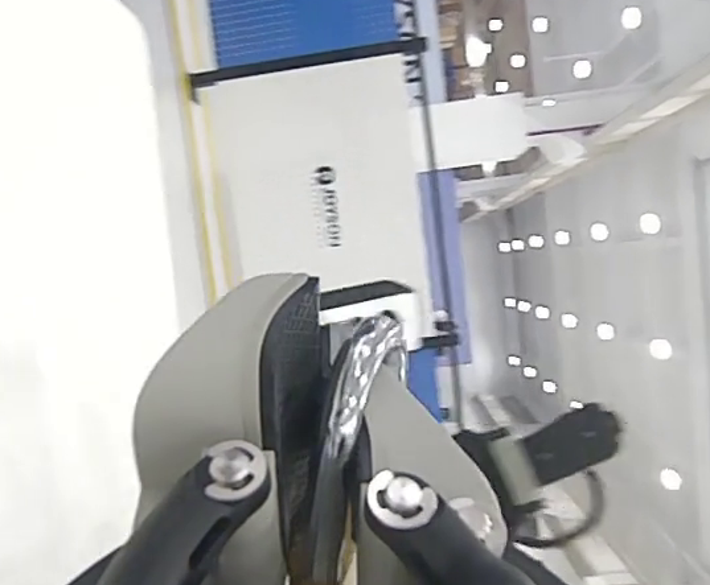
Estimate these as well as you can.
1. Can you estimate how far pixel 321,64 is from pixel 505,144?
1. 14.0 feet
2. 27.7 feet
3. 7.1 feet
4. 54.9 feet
1
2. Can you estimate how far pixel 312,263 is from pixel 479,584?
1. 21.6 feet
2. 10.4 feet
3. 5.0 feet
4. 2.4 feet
2
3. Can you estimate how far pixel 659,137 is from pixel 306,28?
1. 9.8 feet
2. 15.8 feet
2
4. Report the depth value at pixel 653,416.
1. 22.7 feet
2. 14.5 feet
1
